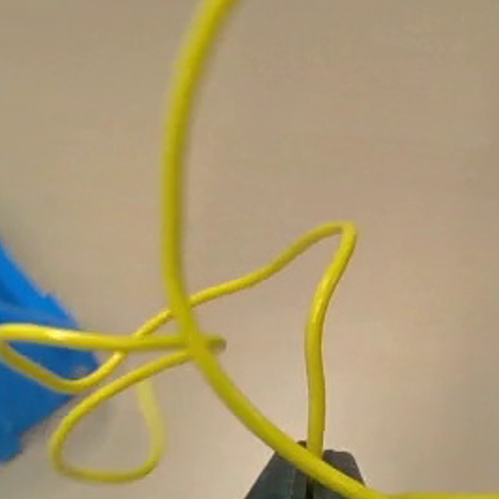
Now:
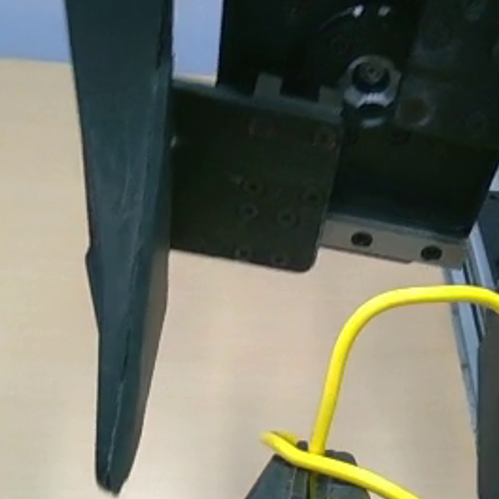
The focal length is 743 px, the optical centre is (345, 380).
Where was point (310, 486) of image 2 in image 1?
on the gripper
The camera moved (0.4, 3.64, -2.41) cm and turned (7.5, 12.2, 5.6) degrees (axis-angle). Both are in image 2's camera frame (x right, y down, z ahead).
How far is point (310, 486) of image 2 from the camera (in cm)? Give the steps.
Same point in image 1: it moves with the camera, so can't triangulate
Depth: about 12.1 cm
